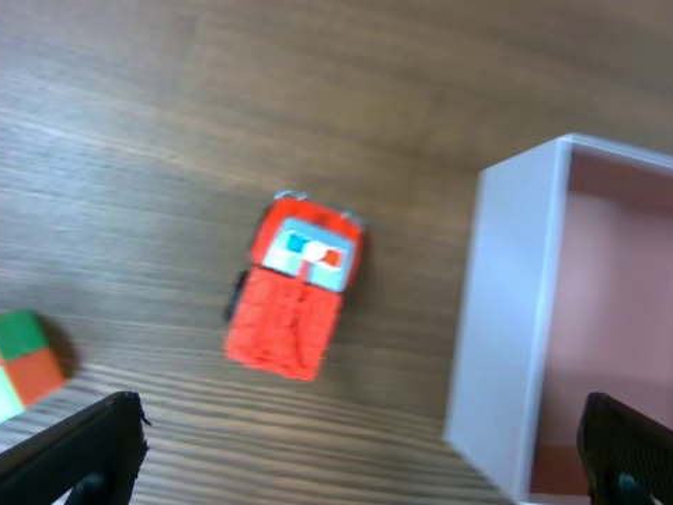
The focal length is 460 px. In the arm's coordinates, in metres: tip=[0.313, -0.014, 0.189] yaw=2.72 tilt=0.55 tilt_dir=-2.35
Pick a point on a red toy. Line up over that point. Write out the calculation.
Red toy: pixel (283, 307)
Spot straight below the gripper: (303, 336)
Gap right in the image ~ -0.011 m
Gap up in the image ~ 0.014 m
Image right, in the arm's axes = (cos(yaw), sin(yaw)) = (cos(2.72), sin(2.72)) = (-0.912, 0.409)
Image up, in the arm's axes = (-sin(yaw), cos(yaw)) = (-0.409, -0.912)
Move = gap right * image right + gap up * image up = -0.011 * (-0.912, 0.409) + 0.014 * (-0.409, -0.912) = (0.004, -0.017) m
Goal = tip + move = (0.313, -0.014) + (0.004, -0.017) = (0.317, -0.031) m
Distance to move = sqrt(0.004**2 + (-0.017)**2) = 0.017 m
Lined up to begin with (within 0.02 m)? 0.017 < 0.02, so yes
